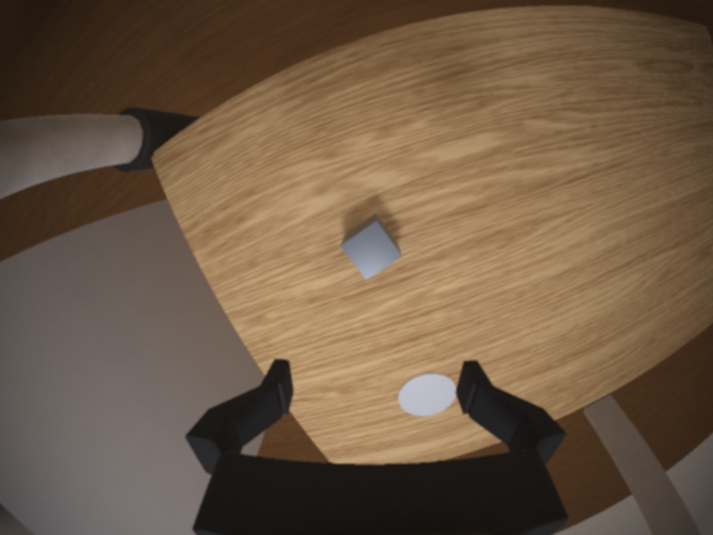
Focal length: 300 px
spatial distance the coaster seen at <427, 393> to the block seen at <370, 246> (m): 0.261
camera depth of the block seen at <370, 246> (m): 0.312
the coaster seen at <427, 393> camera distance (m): 0.429
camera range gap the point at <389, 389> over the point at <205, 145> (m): 0.109
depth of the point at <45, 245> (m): 0.332
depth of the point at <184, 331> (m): 0.641
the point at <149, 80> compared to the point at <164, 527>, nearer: point at <164, 527>
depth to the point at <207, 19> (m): 0.808
